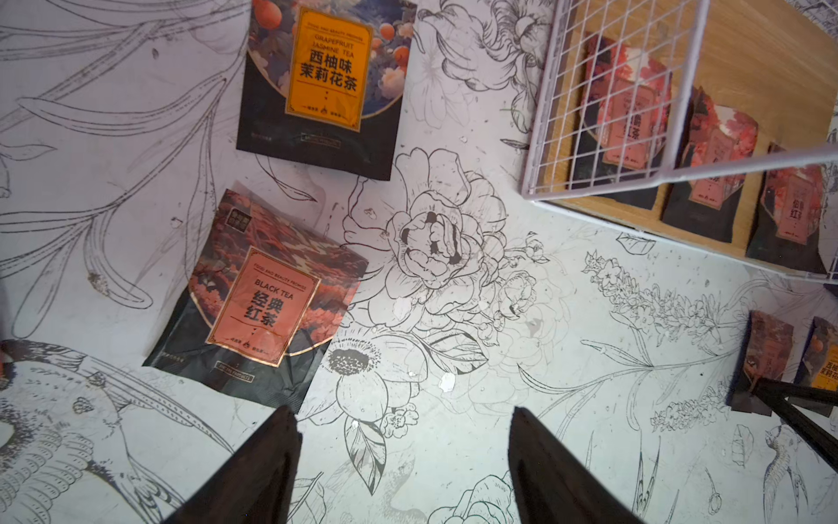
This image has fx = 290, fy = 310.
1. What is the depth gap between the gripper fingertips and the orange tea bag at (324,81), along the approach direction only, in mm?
Roughly 108 mm.
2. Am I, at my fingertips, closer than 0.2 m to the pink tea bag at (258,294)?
Yep.
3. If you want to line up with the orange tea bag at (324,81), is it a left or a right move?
That's left.
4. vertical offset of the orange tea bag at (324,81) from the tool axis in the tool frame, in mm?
It's 95 mm up in the gripper's frame.
